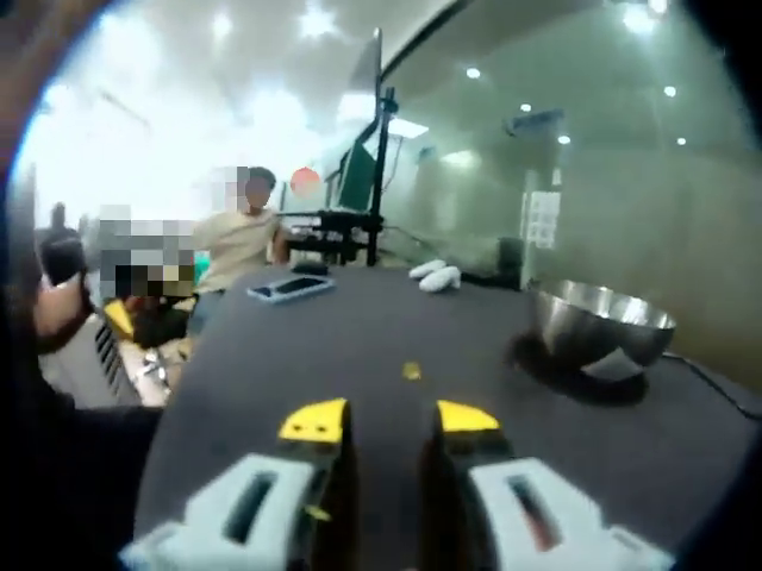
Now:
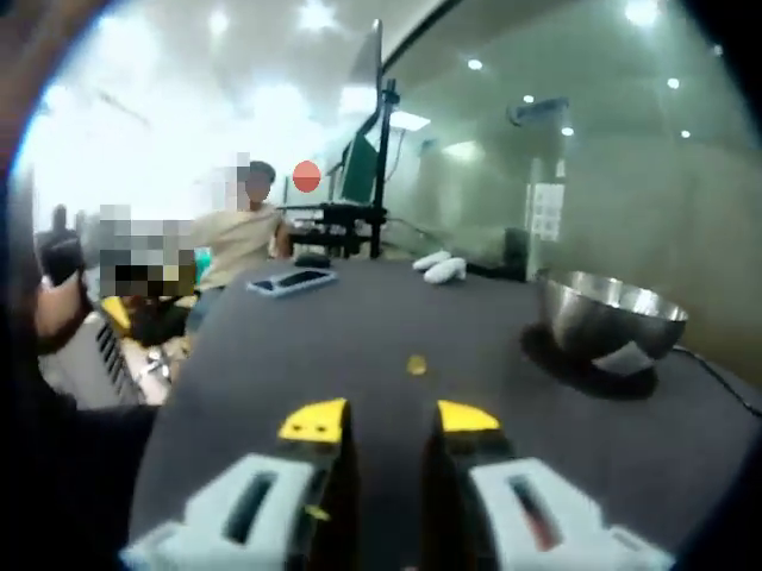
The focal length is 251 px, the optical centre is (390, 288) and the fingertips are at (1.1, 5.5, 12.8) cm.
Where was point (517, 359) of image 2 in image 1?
[510, 365]
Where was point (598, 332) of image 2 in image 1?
[588, 340]
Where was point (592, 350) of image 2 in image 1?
[581, 357]
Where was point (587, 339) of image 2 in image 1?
[578, 346]
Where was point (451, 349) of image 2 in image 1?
[446, 355]
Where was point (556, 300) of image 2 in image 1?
[547, 309]
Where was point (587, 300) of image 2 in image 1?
[576, 309]
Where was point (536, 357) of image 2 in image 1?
[526, 364]
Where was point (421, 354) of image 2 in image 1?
[416, 360]
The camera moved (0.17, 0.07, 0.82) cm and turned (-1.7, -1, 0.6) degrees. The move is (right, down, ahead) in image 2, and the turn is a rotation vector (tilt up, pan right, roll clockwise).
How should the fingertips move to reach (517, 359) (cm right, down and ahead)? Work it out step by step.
Match in image 1: (510, 365)
Lens distortion: too large to triangulate
Estimated depth ≈ 23.2 cm
Right of the camera ≈ 13.3 cm
Down from the camera ≈ 7.5 cm
Offset = (right, down, depth) − fingertips = (13.3, 7.5, 23.2) − (1.1, 5.5, 12.8) = (12.2, 2.0, 10.4) cm
Between the fingers? no
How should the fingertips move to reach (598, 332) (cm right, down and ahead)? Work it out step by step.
Match in image 1: (588, 340)
Lens distortion: too large to triangulate
Estimated depth ≈ 15.1 cm
Right of the camera ≈ 17.0 cm
Down from the camera ≈ 3.6 cm
Offset = (right, down, depth) − fingertips = (17.0, 3.6, 15.1) − (1.1, 5.5, 12.8) = (15.9, -1.9, 2.3) cm
Between the fingers? no
